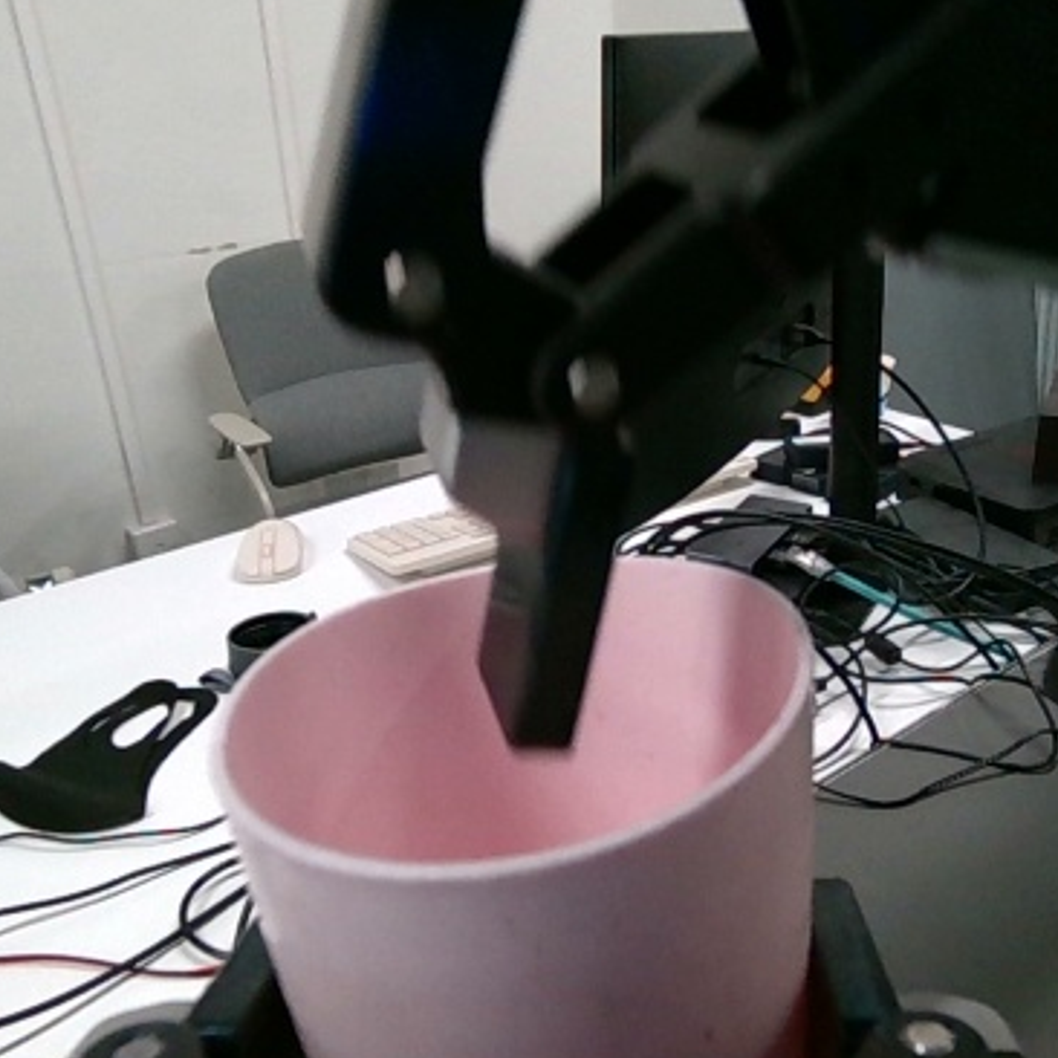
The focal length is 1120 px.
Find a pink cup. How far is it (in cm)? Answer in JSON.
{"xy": [544, 955], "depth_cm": 9.8}
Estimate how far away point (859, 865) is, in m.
0.675
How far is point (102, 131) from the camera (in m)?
1.937
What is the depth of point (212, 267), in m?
2.123
